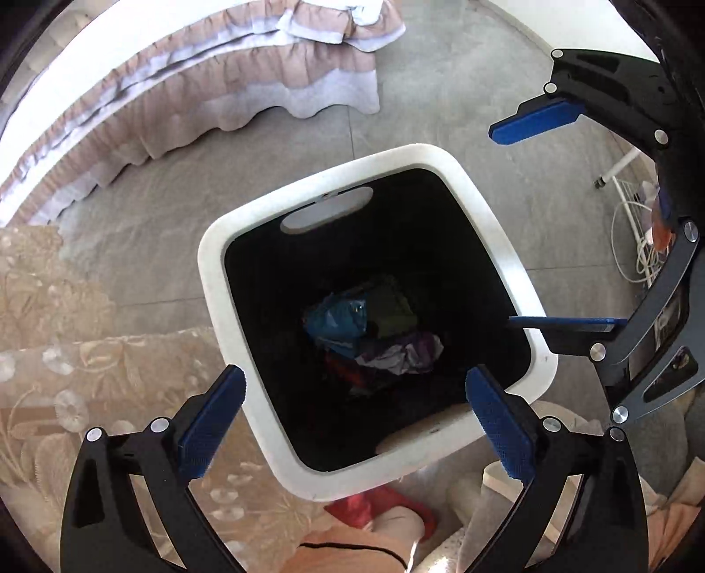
grey tiled floor (x, y) = 265,150
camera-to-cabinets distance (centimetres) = not in view
3D distance between the point at 276,300 and the blue wrapper at pixel 337,315 (centimetres) = 11.5
